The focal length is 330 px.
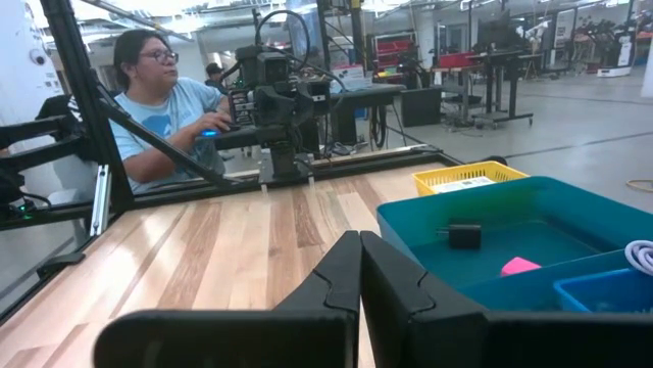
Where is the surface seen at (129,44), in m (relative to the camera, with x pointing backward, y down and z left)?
(-0.883, -0.378, 0.533)

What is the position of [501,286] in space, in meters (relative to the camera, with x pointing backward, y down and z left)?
(-0.277, 0.085, -0.146)

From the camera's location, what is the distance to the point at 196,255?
1.606 ft

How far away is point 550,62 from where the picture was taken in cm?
369.1

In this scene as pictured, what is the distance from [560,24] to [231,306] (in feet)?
14.989

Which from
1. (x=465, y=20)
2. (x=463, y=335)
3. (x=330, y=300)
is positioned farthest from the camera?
(x=465, y=20)

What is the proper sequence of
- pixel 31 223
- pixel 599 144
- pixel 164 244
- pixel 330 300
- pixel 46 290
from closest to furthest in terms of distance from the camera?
pixel 330 300 → pixel 46 290 → pixel 164 244 → pixel 31 223 → pixel 599 144

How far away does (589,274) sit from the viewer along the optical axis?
293 mm

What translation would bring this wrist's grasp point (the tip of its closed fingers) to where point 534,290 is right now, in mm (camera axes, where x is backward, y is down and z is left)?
(-176, 73, -168)

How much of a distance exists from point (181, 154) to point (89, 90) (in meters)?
0.203

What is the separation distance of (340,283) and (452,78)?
3.850 meters

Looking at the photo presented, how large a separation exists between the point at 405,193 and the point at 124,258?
1.566 feet

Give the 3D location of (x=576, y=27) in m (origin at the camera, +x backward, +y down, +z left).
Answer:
(-3.582, -1.722, -2.720)

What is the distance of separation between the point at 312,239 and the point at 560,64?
14.406 ft

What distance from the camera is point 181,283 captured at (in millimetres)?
426

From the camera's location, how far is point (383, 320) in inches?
2.97

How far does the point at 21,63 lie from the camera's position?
10.626ft

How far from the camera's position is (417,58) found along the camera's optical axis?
338.9cm

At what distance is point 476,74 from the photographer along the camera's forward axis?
11.372ft

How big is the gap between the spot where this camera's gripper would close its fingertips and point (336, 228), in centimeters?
41.1

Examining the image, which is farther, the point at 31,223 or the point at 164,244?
the point at 31,223

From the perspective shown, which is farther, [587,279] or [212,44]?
[212,44]

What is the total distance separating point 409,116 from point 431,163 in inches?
105.66

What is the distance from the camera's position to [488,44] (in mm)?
3410

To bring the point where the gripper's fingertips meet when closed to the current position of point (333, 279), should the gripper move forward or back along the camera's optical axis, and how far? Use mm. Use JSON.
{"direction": "back", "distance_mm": 38}

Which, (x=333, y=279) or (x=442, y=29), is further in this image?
(x=442, y=29)

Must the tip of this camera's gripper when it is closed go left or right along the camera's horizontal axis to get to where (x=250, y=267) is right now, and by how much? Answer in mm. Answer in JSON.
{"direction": "left", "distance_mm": 113}
